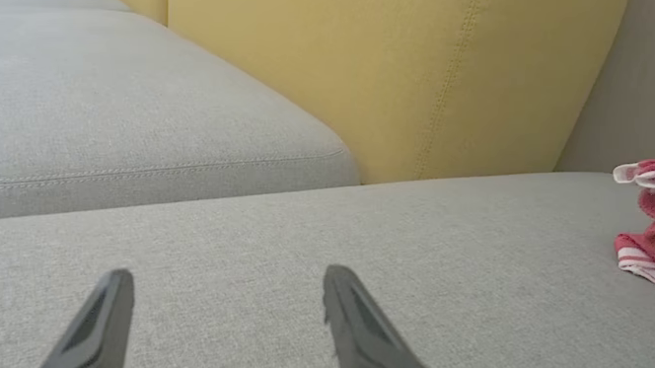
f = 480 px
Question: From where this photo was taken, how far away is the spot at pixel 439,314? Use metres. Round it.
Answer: 0.28 m

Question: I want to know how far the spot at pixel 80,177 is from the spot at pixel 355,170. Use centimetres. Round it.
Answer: 38 cm

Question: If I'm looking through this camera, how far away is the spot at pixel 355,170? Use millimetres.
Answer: 706 mm

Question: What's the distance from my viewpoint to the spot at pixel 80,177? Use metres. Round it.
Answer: 0.47 m

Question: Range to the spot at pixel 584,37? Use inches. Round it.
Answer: 28 in

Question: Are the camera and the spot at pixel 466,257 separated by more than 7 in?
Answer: yes

